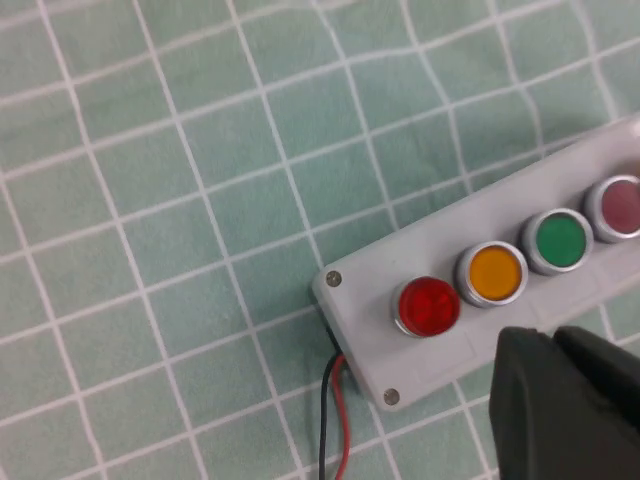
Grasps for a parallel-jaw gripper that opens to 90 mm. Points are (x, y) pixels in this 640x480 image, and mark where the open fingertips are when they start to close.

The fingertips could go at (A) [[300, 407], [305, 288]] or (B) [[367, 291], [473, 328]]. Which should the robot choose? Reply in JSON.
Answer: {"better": "B", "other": "misses"}

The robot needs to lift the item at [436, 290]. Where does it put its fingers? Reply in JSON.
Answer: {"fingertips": [[410, 359], [432, 253]]}

